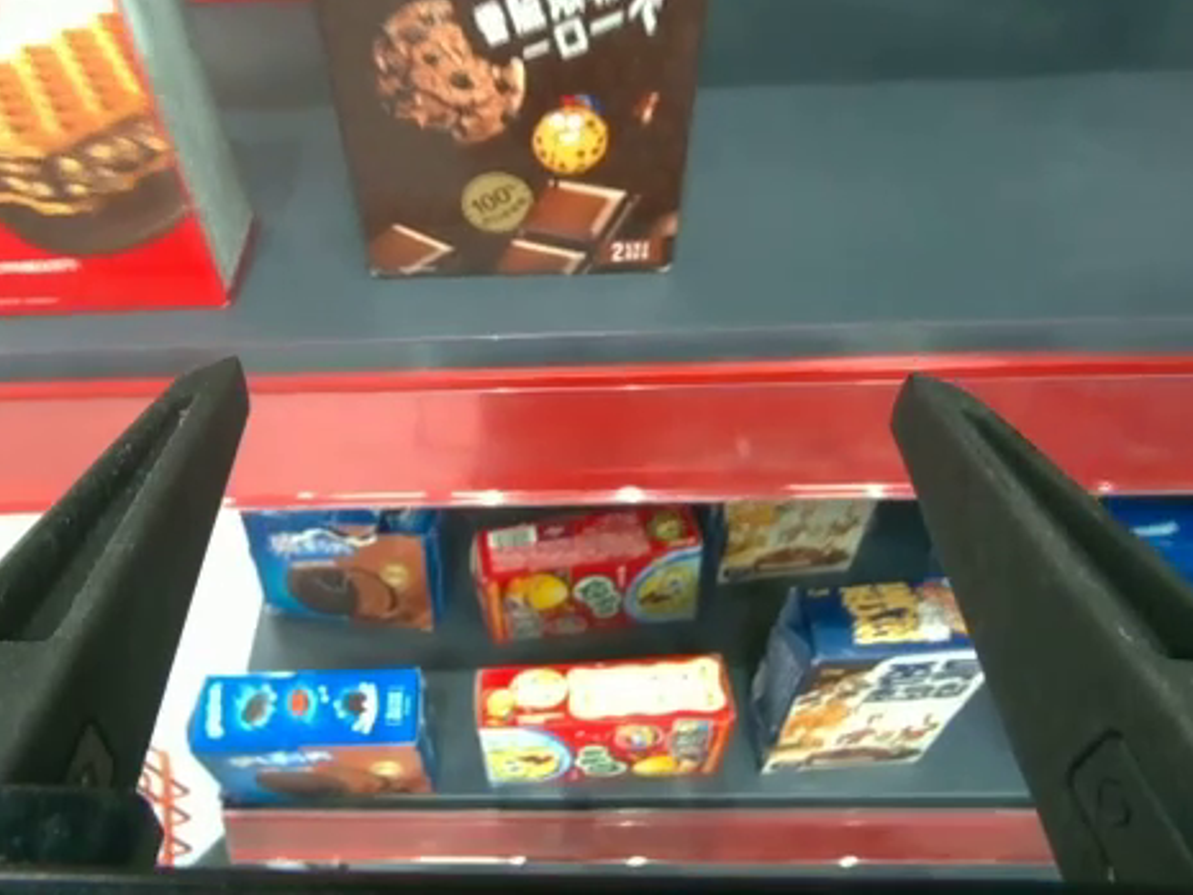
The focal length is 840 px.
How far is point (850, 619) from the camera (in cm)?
44.6
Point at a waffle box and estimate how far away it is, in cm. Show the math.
Pixel: (511, 73)
Edges: (342, 124), (688, 124)
Apparent size = 688 - 342 = 346 px
Actual size ~ 8.7 cm
Distance from the camera = focal length * actual size / apparent size = 840 * 8.7 / 346 = 21.1 cm
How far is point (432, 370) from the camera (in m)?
0.229
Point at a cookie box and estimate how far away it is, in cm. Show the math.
Pixel: (601, 719)
Edges: (478, 726), (731, 714)
Apparent size = sqrt((731 - 478)**2 + (726 - 714)**2) = 253 px
Actual size ~ 14.9 cm
Distance from the camera = focal length * actual size / apparent size = 840 * 14.9 / 253 = 49.5 cm
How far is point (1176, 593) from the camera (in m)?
0.083
